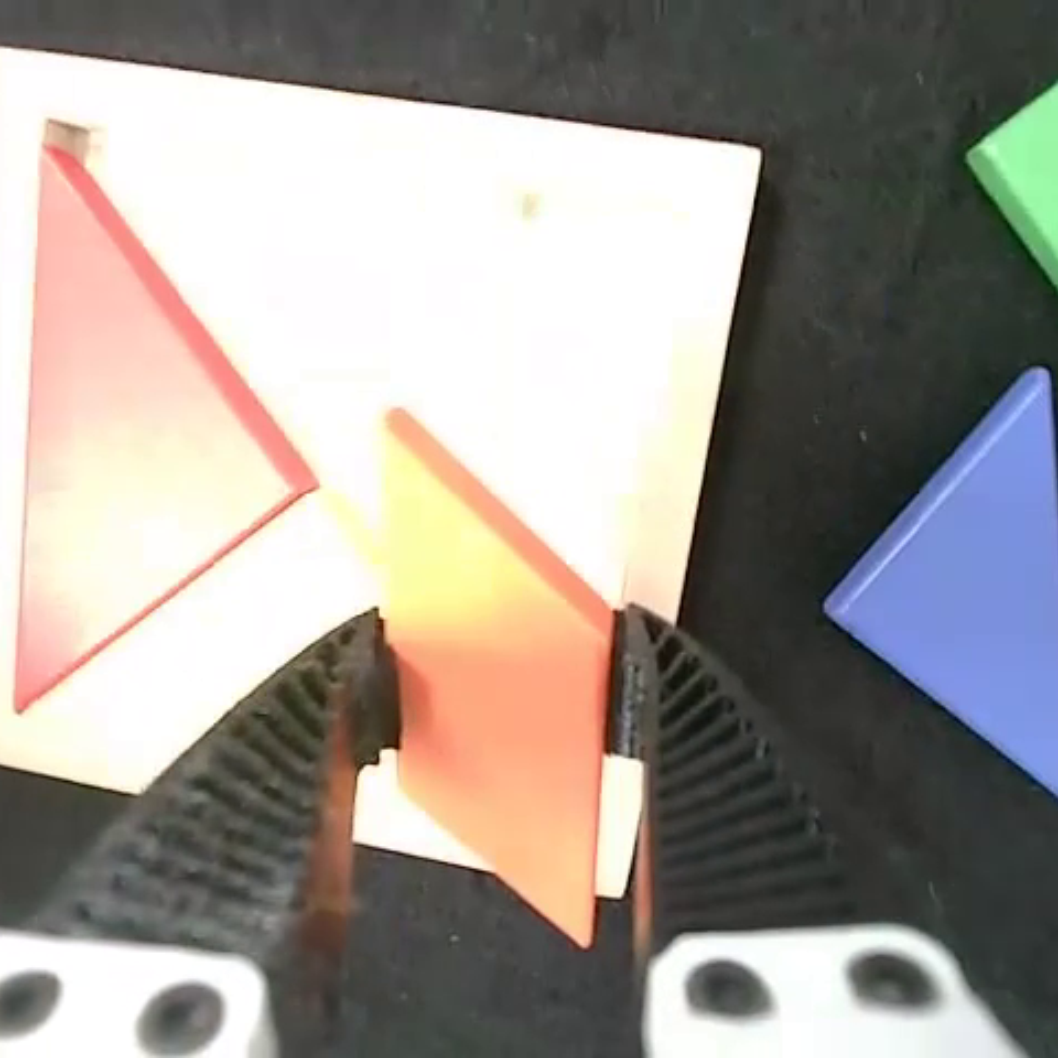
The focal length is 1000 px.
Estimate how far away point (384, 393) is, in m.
0.166
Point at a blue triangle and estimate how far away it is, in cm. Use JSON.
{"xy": [955, 596], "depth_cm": 15.3}
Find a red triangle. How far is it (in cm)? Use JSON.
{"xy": [157, 457], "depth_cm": 16.9}
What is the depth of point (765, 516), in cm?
16.4
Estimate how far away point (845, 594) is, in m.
0.156
